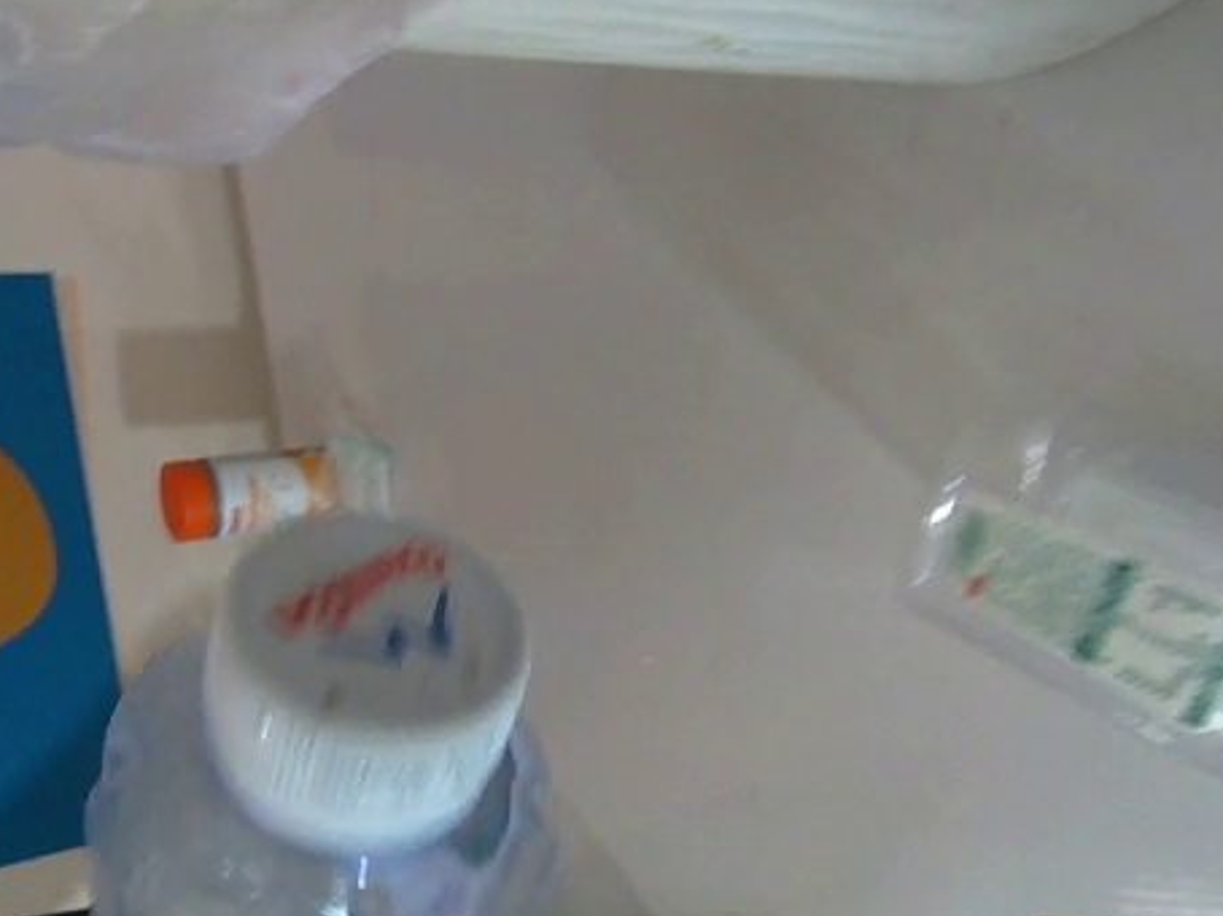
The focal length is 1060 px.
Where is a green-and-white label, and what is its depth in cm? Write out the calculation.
Pixel: (1192, 653)
Endpoints: (1087, 669), (1130, 556)
Apparent span = sqrt((1130 - 1087)**2 + (669 - 556)**2) = 121 px
True span ~ 2.8 cm
Depth = focal length * true span / apparent span = 1060 * 2.8 / 121 = 24.5 cm
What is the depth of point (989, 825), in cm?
33.8
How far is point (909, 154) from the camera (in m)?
0.33
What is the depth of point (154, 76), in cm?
15.0
